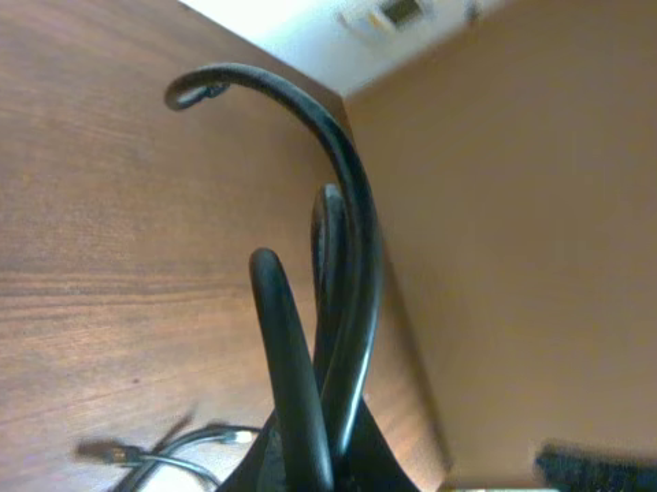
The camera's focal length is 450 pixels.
[request] how far is it the surface at x=99, y=138 to the surface at x=449, y=55
1) 0.45 m 2) 0.71 m
[reply] 2)
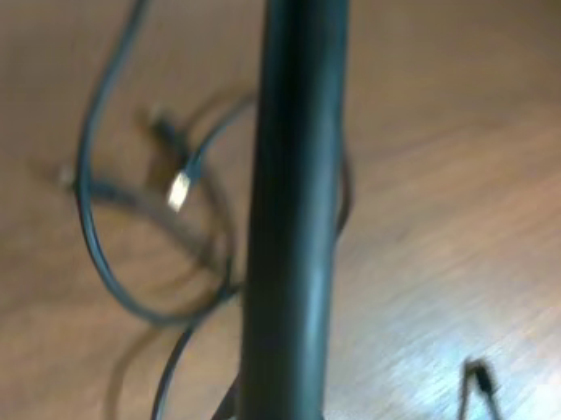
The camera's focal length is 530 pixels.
[request] how far is it the surface at x=73, y=378 to the surface at x=55, y=118
1) 0.04 m 2) 0.02 m 3) 0.08 m 4) 0.16 m
[reply] 4)
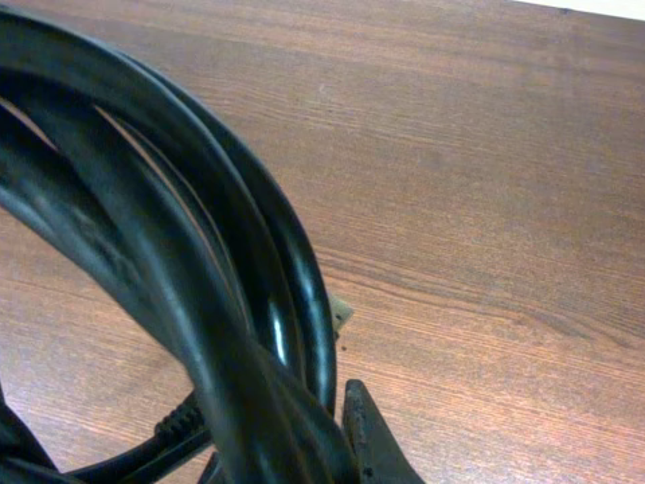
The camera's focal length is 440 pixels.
[request] how far is it the surface at x=642, y=425 to the surface at x=187, y=49
1) 0.60 m 2) 1.25 m
[reply] 1)
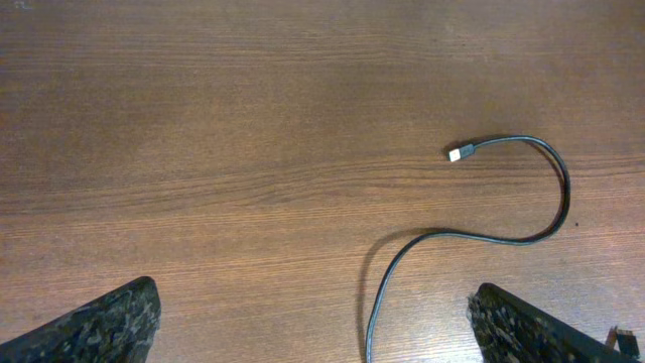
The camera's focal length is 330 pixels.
[request] how far is it the surface at x=336, y=192 to the surface at x=316, y=327
1) 0.23 m 2) 0.14 m
[reply] 2)
